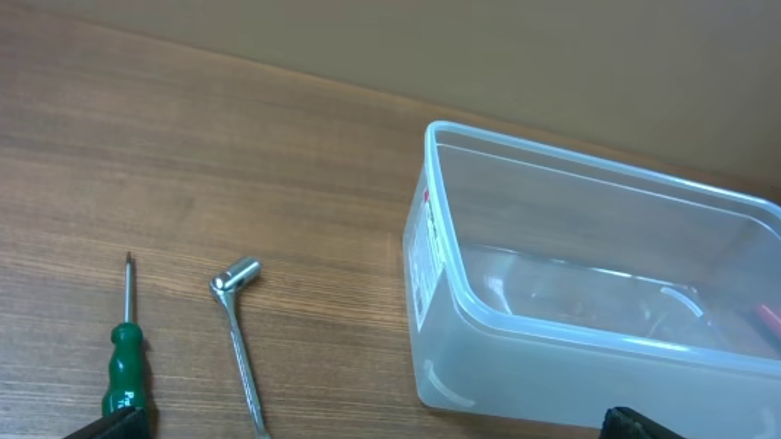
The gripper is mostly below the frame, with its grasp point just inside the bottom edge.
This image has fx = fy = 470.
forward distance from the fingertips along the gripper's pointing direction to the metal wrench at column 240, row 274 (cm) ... 20
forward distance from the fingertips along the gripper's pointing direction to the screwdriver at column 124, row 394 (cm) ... 10
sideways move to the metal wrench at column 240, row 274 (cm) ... 9 to the left
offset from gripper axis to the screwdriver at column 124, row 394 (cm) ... 12 to the left / 8 down
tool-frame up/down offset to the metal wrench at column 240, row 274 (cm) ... 7 down
